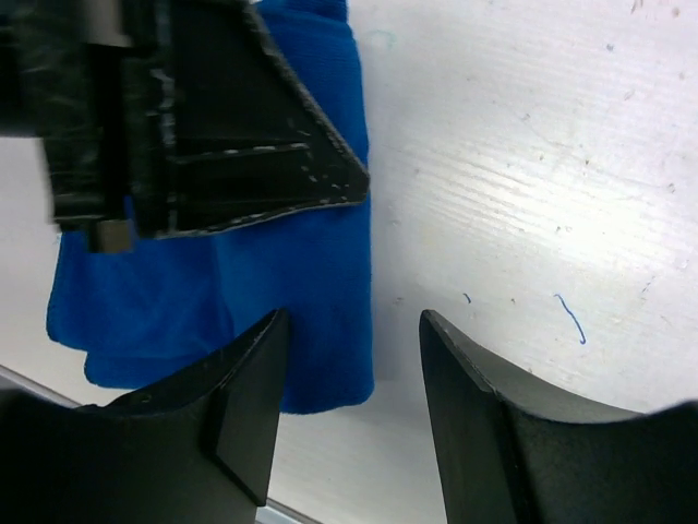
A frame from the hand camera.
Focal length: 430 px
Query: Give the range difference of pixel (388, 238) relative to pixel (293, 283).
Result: Approx. 4.2cm.
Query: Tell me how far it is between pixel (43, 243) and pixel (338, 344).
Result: Approx. 18.9cm.
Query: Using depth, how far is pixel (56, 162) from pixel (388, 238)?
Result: Approx. 13.5cm.
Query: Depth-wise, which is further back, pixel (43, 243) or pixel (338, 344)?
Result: Pixel (43, 243).
